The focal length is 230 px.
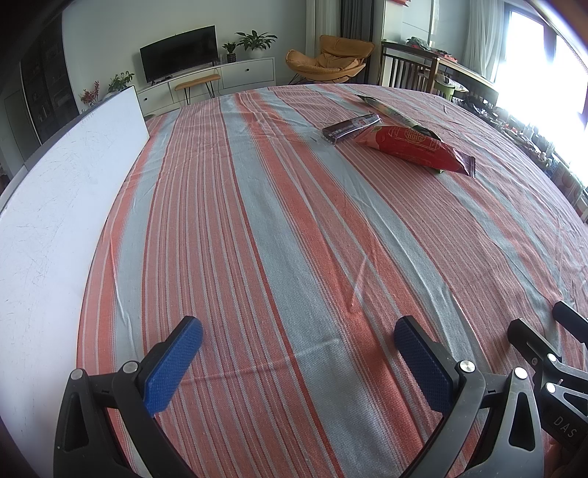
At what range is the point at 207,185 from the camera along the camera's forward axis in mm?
185

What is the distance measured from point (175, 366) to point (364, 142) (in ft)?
0.831

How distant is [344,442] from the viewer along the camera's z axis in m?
0.077

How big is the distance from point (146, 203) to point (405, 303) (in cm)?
22.6

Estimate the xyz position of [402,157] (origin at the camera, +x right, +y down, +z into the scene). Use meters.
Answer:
(0.112, -0.101, 0.206)

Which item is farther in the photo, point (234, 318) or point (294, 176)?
point (294, 176)

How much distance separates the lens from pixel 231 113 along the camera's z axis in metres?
0.300

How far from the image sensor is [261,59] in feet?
5.975

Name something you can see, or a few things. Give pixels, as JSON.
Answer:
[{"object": "tall bright window", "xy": [541, 55]}]

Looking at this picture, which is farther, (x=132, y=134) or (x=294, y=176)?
(x=132, y=134)

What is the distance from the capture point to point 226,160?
0.210 meters

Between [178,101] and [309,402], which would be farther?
[178,101]

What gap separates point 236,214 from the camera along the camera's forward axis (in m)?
0.163

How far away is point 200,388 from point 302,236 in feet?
0.362

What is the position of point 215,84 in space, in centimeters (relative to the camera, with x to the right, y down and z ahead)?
(-91.0, -186.2, 187.8)

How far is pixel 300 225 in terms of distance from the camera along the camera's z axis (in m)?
0.155

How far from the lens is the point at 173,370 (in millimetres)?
75

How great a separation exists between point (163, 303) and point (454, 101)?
1.084 meters
